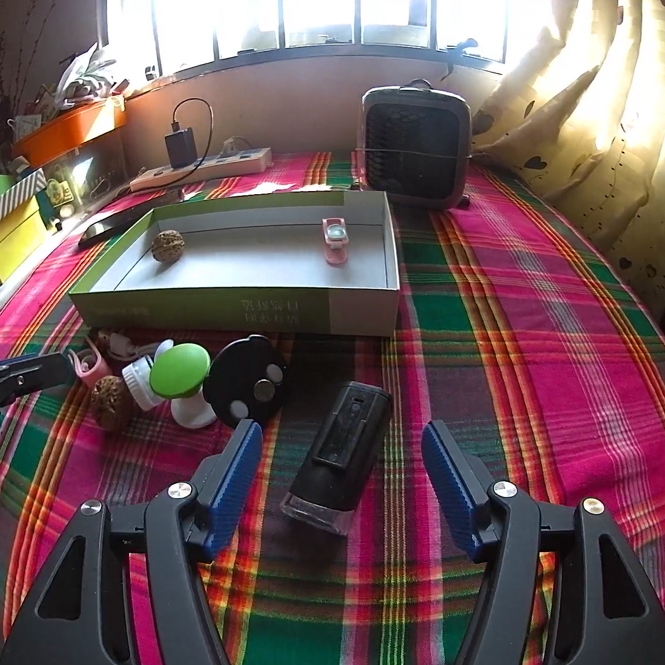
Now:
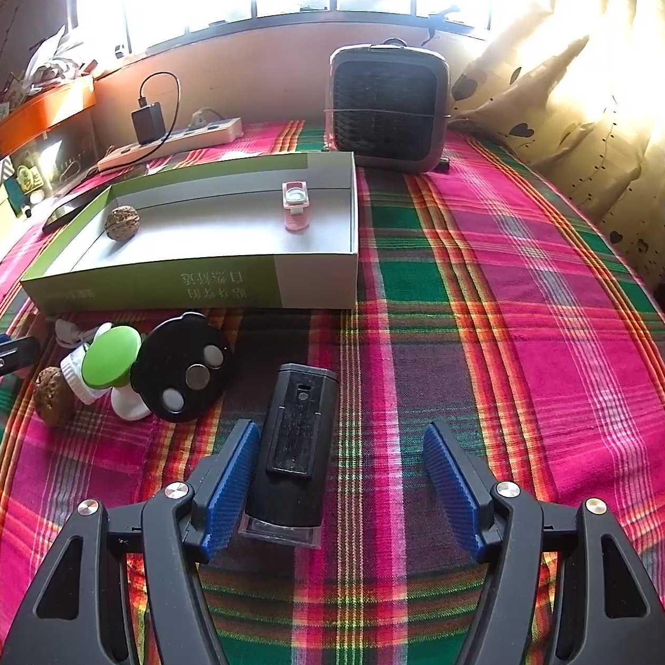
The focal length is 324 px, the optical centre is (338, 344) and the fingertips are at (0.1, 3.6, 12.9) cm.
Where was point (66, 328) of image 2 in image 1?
[122, 342]
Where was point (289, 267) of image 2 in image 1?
[340, 300]
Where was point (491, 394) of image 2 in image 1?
[508, 409]
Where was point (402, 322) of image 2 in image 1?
[434, 348]
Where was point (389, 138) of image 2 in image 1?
[416, 178]
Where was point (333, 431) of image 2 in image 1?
[379, 438]
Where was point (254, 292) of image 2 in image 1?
[306, 320]
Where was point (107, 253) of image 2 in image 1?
[153, 274]
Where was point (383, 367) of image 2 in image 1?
[419, 386]
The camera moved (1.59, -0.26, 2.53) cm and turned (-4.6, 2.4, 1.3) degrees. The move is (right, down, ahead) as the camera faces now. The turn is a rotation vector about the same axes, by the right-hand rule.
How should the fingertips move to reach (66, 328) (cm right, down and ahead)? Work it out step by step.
In image 1: (122, 342)
Lens distortion: too large to triangulate
Estimated depth ≈ 14.2 cm
Right of the camera ≈ -16.2 cm
Down from the camera ≈ -0.9 cm
Offset = (right, down, depth) − fingertips = (-16.2, -0.9, 14.2) − (0.1, 3.6, 12.9) = (-16.3, -4.5, 1.3) cm
If I closed now, would that point be between the fingertips? no
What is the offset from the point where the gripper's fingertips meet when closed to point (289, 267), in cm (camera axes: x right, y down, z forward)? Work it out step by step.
In image 1: (340, 300)
Lens distortion: small
With the camera's turn undone = (340, 300) rotated by (4.6, -2.4, -1.3) degrees = (325, 273)
Shift in x = 325 − 289 = 36 px
Pixels from centre = 325 − 338 = -13 px
Depth = (focal length × move right − pixels from centre × move ahead) / shift = (324 × 1.59 − (-13) × 2.53) / 36 = (515.16 − (-32.89)) / 36 = 548.05 / 36 = 15.2 cm
Right of the camera = (x − centre x) × depth / focal length = (289 − 338) × 15.2 / 324 = -2.3 cm
Down from the camera = (y − centre y) × depth / focal length = (267 − 344) × 15.2 / 324 = -3.6 cm
Offset = (right, down, depth) − fingertips = (-2.3, -3.6, 15.2) − (0.1, 3.6, 12.9) = (-2.4, -7.2, 2.3) cm
If I closed now, would that point be between the fingertips? no
